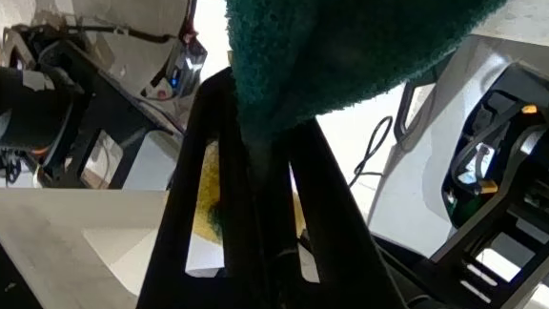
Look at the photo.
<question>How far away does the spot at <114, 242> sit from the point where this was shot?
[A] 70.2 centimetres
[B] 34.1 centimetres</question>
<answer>[B]</answer>
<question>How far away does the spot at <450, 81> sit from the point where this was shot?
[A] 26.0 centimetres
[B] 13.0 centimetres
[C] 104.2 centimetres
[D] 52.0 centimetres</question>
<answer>[C]</answer>
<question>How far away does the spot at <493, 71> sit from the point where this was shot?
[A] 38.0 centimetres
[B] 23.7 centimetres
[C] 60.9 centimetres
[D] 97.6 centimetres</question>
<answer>[D]</answer>
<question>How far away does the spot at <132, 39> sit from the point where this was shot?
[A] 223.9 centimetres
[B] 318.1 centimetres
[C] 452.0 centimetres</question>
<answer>[A]</answer>
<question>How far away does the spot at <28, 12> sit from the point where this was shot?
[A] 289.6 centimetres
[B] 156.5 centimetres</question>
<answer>[A]</answer>
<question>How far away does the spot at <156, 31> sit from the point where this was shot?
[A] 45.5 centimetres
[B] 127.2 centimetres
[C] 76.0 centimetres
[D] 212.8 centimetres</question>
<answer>[D]</answer>
